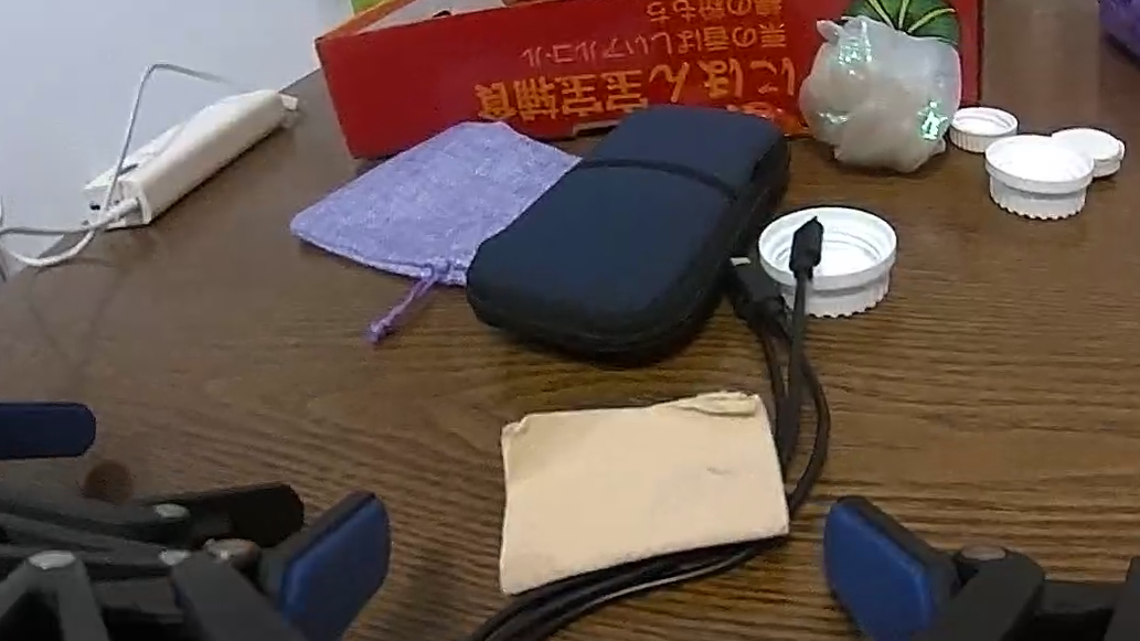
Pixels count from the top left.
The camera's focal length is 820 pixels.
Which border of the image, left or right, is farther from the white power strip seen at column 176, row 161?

right

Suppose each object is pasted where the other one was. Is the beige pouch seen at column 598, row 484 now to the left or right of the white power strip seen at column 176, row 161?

left

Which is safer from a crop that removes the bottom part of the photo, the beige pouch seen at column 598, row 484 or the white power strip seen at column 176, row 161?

the white power strip

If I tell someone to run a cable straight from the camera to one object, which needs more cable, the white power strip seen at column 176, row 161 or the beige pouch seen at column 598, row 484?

the white power strip

